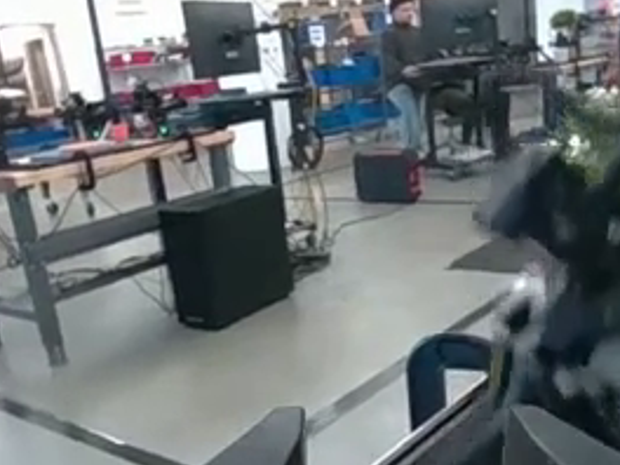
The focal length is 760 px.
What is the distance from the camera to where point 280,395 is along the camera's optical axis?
8.679 ft

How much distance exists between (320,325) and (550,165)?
9.987 feet

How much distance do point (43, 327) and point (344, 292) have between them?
1364mm

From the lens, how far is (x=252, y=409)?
2573mm

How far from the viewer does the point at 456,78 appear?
16.951 feet

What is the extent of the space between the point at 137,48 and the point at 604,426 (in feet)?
17.069

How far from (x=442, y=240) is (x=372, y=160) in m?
0.937

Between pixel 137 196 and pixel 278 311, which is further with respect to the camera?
pixel 137 196

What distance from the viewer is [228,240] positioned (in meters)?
3.418

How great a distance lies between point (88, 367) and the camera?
3.186 metres

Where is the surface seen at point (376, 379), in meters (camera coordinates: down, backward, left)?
(0.522, -2.657, -0.238)

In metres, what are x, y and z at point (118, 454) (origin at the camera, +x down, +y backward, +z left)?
(0.706, -2.386, 0.607)

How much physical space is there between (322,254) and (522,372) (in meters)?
3.899

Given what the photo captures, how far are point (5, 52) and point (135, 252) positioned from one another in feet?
5.567

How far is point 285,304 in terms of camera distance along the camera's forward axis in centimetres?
362.8

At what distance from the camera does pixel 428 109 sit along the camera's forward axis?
5234 millimetres

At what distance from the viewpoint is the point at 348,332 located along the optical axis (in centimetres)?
314.8

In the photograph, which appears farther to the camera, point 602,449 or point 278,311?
point 278,311

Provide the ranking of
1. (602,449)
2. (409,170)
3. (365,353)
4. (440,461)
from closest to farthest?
1. (602,449)
2. (440,461)
3. (365,353)
4. (409,170)

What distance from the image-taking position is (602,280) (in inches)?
10.09

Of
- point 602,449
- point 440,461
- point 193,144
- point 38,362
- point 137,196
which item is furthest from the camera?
point 137,196

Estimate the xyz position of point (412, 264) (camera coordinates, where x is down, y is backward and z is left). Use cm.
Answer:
(17.1, -398.6, -53.8)

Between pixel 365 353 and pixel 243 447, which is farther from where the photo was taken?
pixel 365 353
